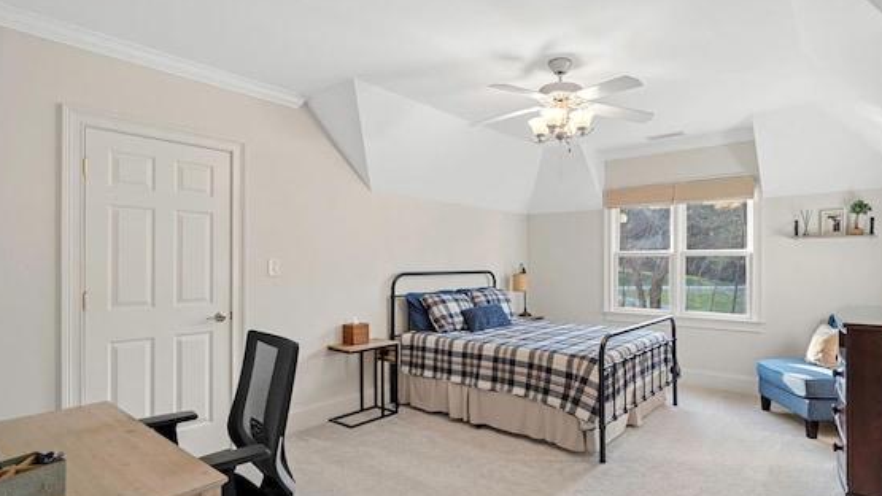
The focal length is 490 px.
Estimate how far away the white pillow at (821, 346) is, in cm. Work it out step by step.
Edges: (823, 323), (823, 366)
True span ≈ 34.9 cm
Span in pixels = 366 − 323 = 43 px
Depth = focal length × true span ÷ span in pixels = 490 × 34.9 ÷ 43 = 397.7 cm
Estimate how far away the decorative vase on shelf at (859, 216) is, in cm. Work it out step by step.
Edges: (860, 198), (861, 234)
True span ≈ 31.0 cm
Span in pixels = √((861 − 860)² + (234 − 198)²) = 36 px
Depth = focal length × true span ÷ span in pixels = 490 × 31.0 ÷ 36 = 421.9 cm
